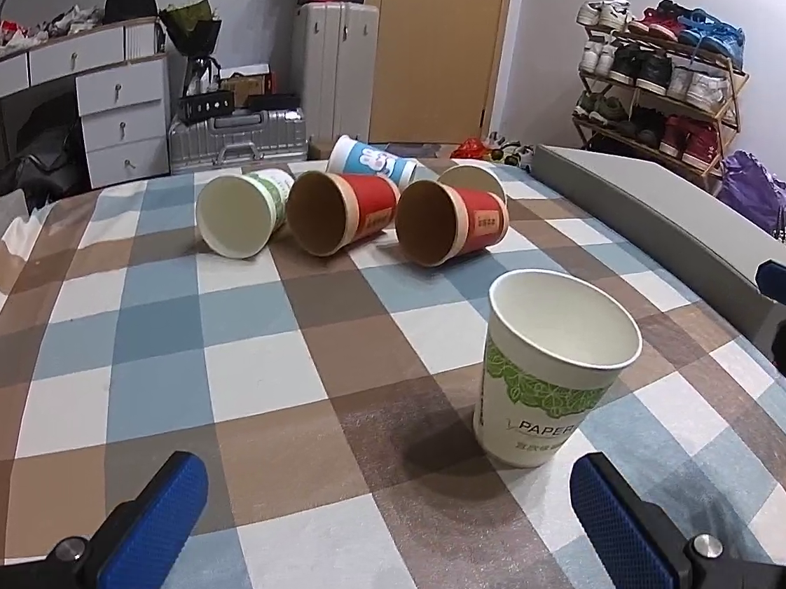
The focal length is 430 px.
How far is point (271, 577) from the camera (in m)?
0.150
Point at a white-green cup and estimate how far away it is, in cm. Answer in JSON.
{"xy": [561, 339], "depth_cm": 20.4}
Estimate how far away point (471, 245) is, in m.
0.338
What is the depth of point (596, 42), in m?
1.236
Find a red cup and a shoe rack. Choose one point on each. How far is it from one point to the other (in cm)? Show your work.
Red cup: at (452, 209), depth ~ 33.5 cm
Shoe rack: at (728, 124), depth ~ 94.4 cm
Difference across the image ~ 120.2 cm
Depth difference = 94.4 - 33.5 = 60.9 cm
Straight-line distance = sqrt(difference across the image**2 + depth difference**2) = sqrt(120.2**2 + 60.9**2) = 134.7 cm
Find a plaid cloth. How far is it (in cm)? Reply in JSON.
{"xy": [362, 579], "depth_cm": 15.5}
